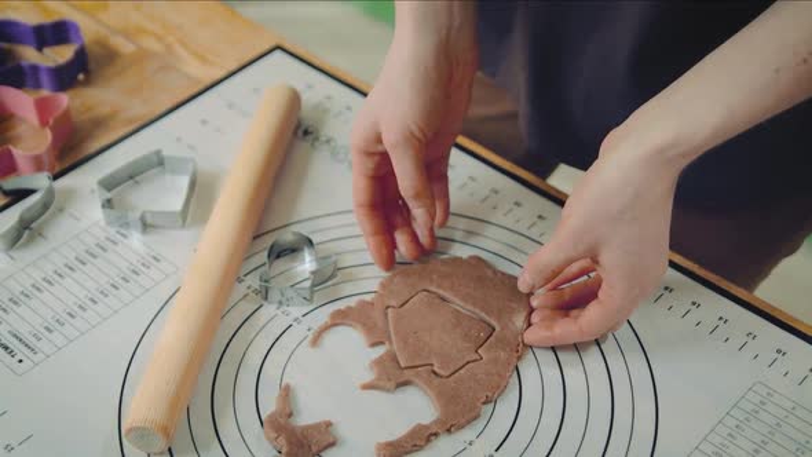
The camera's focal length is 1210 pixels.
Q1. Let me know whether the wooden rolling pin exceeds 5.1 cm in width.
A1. no

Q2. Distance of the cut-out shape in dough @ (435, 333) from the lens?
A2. 72.5 cm

